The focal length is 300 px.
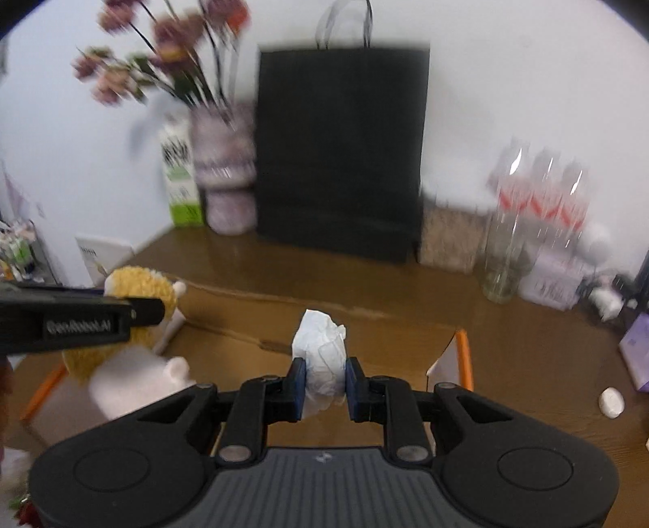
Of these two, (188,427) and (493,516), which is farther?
(188,427)

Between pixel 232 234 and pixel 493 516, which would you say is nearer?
pixel 493 516

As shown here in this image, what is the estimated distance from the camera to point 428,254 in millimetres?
444

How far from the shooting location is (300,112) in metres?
0.370

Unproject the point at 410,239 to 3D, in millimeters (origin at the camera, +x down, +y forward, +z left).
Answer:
(-78, 426, -125)

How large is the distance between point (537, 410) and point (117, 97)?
0.713 m

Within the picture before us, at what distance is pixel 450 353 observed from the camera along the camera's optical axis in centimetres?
24.5

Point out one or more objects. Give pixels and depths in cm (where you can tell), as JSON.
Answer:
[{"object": "box", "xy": [365, 336], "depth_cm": 26.7}, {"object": "crumpled white tissue", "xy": [322, 351], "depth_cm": 13.3}, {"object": "white cap", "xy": [610, 402]}, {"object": "plush toy", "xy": [138, 292]}]

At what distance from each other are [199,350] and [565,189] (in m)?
0.591

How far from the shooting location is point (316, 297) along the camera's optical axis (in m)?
0.394

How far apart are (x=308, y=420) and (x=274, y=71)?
0.442 m

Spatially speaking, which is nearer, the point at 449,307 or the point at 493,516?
the point at 493,516

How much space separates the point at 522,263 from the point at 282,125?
409 millimetres

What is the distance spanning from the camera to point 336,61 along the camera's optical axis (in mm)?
314

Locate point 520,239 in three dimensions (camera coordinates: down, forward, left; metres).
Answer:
(-0.081, 0.382, -0.294)

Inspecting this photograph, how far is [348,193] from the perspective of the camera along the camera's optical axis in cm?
41.9

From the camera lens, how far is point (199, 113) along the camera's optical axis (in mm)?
389

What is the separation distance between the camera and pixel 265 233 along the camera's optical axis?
0.498m
